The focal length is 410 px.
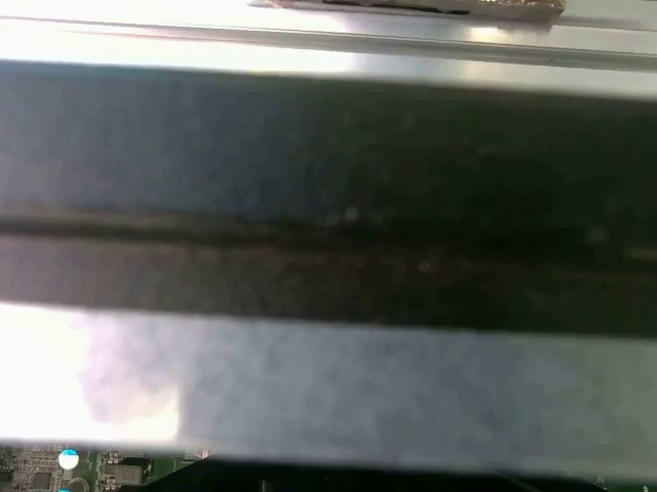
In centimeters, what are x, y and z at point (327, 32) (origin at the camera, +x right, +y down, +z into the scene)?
(0.1, -11.1, 20.5)

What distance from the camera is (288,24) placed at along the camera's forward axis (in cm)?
20.5

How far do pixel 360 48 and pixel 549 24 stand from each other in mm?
97

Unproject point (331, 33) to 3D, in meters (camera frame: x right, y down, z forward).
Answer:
(0.003, -0.110, 0.205)

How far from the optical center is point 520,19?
20.4 cm

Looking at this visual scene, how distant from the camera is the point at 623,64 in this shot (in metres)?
0.203

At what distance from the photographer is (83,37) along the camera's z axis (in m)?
0.205

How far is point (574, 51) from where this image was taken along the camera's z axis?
20.4 centimetres

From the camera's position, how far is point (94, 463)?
16.1 centimetres

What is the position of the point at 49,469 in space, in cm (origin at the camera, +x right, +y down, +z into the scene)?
(-11.0, 8.8, 16.1)

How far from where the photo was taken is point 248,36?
205 millimetres

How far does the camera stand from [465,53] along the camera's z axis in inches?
8.07

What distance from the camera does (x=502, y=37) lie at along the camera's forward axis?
0.204m

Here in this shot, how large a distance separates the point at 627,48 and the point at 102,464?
309 mm
